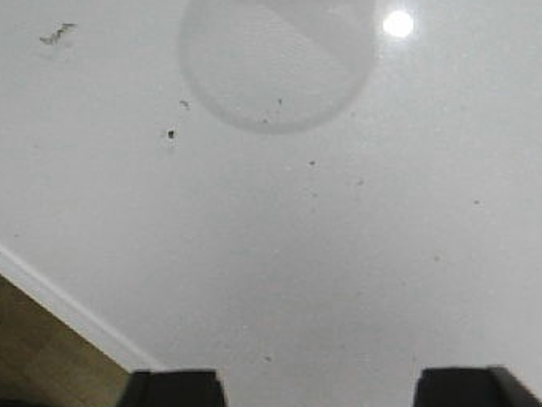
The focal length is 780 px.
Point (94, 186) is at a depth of 14 inches.
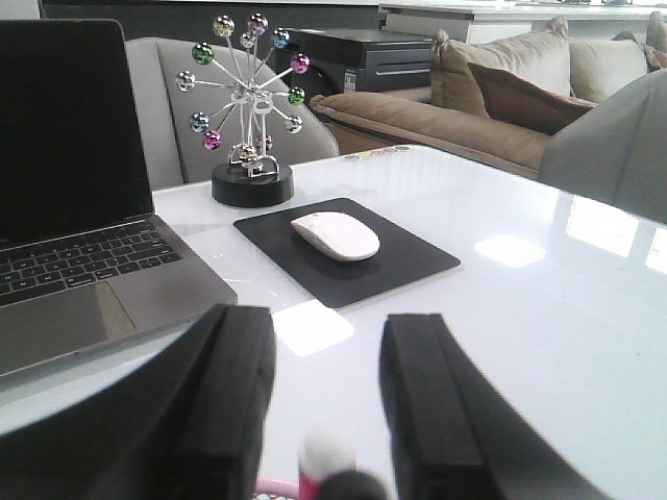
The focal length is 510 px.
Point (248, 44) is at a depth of 24 inches.
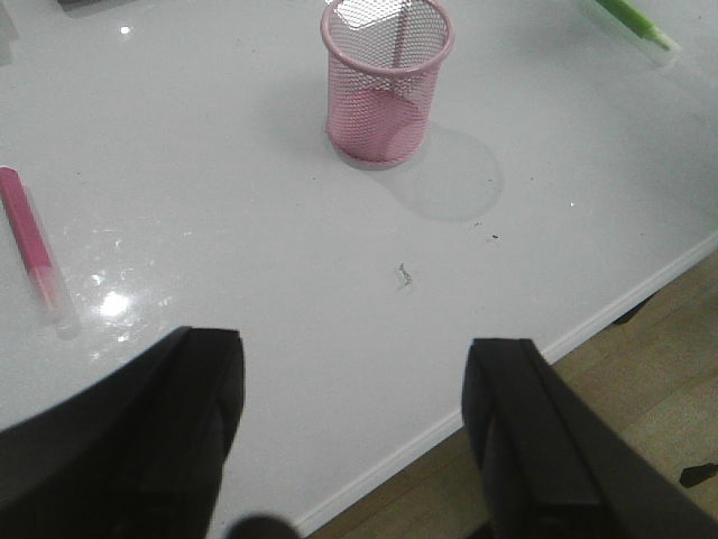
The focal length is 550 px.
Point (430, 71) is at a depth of 15 inches.
